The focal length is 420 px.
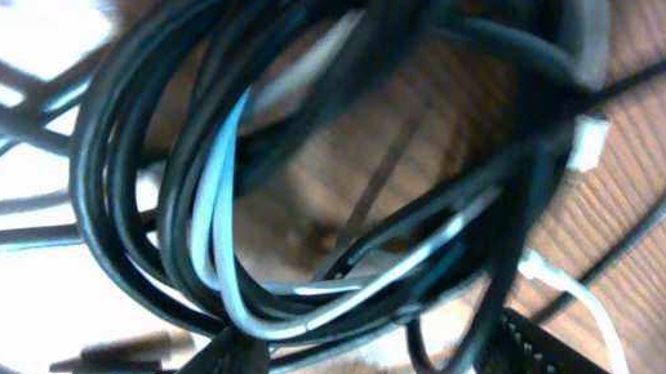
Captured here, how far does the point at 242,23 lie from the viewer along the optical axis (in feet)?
0.258

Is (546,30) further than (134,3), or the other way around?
(546,30)

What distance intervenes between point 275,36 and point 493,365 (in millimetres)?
82

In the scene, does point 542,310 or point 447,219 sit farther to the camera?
point 542,310

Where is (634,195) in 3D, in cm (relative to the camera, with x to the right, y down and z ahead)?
(11.4, 0.3, 15.3)

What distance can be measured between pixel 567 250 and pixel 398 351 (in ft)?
0.250

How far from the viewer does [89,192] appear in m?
0.082

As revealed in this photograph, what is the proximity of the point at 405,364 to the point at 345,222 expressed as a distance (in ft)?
0.272

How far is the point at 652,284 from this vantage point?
0.201 metres

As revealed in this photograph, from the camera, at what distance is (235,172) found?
0.089 m

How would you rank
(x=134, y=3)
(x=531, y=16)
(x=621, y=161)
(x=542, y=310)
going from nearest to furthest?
(x=134, y=3) → (x=531, y=16) → (x=621, y=161) → (x=542, y=310)

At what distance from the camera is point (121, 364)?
0.381ft

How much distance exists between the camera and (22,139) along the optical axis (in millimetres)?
78

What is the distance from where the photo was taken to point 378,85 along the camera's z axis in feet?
0.307

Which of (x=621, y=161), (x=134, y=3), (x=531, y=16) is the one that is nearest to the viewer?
(x=134, y=3)

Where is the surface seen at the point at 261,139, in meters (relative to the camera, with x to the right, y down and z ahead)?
(-0.015, -0.010, 0.089)

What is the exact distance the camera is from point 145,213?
9.4 cm

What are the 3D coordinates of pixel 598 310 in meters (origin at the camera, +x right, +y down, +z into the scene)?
(0.128, 0.059, 0.195)

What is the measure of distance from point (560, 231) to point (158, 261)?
0.134 metres

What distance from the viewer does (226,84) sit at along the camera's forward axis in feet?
0.257

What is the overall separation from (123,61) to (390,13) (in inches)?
1.97
